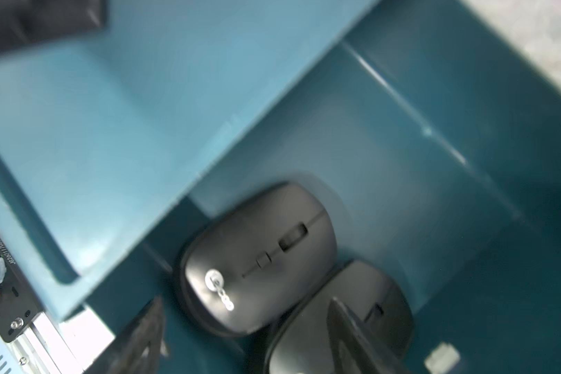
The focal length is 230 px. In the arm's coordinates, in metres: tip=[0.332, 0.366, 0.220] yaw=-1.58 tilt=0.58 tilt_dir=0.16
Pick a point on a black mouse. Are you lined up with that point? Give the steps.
Black mouse: at (252, 265)
Going straight down, the gripper lands at: (260, 279)
Error right in the picture ≈ -0.005 m
Error up in the picture ≈ 0.008 m
Picture right, in the arm's axes = (cos(yaw), sin(yaw)) = (cos(-1.58), sin(-1.58)) = (-0.009, -1.000)
Picture up, in the arm's axes = (-sin(yaw), cos(yaw)) = (1.000, -0.009)
Move = error right × picture right + error up × picture up = -0.005 × (-0.009, -1.000) + 0.008 × (1.000, -0.009) = (0.008, 0.005) m
Target = tip + move = (0.332, 0.366) + (0.008, 0.005) = (0.340, 0.371) m
Length of the move = √(0.008² + 0.005²) = 0.009 m
Lined up (within 0.02 m)? 0.009 < 0.02, so yes
